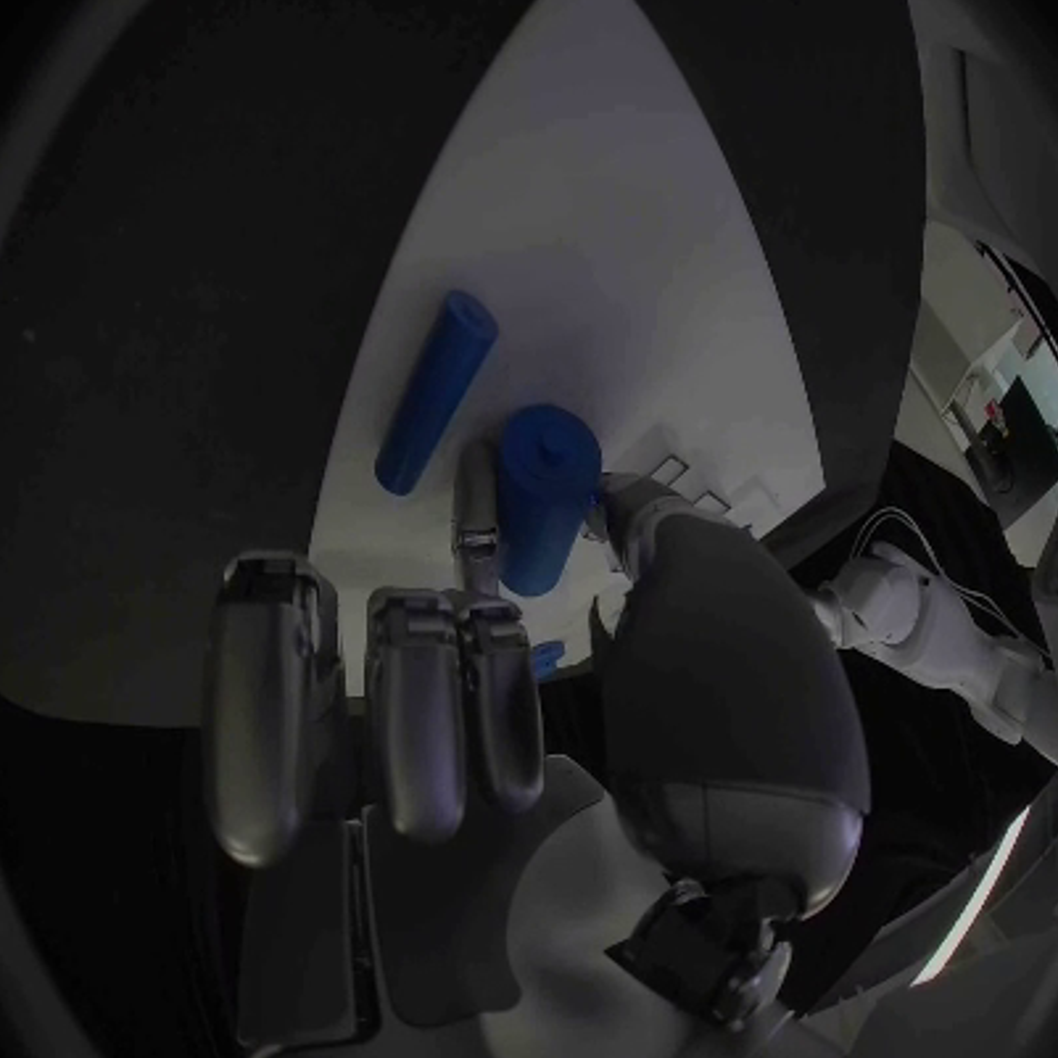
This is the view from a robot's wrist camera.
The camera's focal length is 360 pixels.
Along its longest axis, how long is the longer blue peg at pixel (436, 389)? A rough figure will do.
0.05 m
